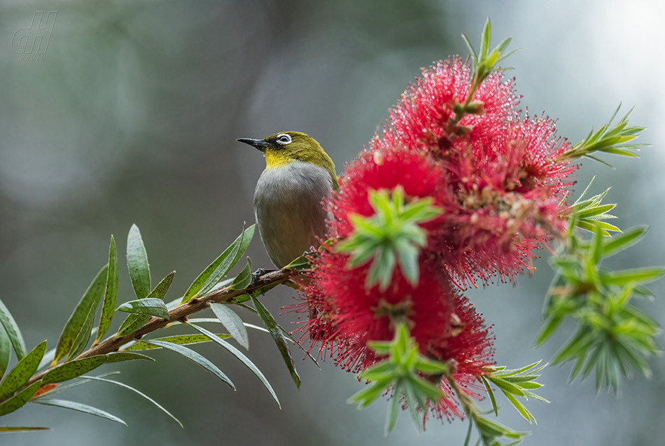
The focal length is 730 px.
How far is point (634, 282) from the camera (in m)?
0.213
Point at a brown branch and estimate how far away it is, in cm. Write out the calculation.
Location: (178, 316)
Edges: (0, 402), (288, 269)
Size in the image = √((288 − 0)² + (402 − 269)²) = 317 px
Physical size ≈ 14.1 cm
Depth = focal length × physical size ÷ size in the image = 730 × 14.1 ÷ 317 = 32.5 cm
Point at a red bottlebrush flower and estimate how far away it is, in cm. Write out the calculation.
Location: (479, 171)
Edges: (428, 70), (525, 265)
Size in the image = √((525 − 428)² + (265 − 70)²) = 218 px
Physical size ≈ 8.8 cm
Depth = focal length × physical size ÷ size in the image = 730 × 8.8 ÷ 218 = 29.5 cm
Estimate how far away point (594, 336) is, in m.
0.216
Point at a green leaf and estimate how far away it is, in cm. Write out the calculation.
Location: (173, 340)
Edges: (120, 350), (229, 335)
Size in the image = √((229 − 120)² + (350 − 335)²) = 110 px
Physical size ≈ 5.3 cm
Depth = focal length × physical size ÷ size in the image = 730 × 5.3 ÷ 110 = 35.2 cm
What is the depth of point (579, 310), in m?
0.217
